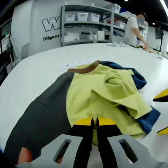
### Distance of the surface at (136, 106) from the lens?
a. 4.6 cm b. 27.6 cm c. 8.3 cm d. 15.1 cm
c. 8.3 cm

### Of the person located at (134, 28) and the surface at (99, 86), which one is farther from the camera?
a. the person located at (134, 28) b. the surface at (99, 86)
a. the person located at (134, 28)

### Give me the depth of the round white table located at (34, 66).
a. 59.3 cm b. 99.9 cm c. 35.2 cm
c. 35.2 cm

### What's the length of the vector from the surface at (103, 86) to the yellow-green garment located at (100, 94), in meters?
0.017 m.

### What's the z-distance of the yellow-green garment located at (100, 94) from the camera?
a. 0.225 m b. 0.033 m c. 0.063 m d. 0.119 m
d. 0.119 m

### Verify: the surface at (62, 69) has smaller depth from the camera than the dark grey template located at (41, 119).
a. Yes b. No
b. No

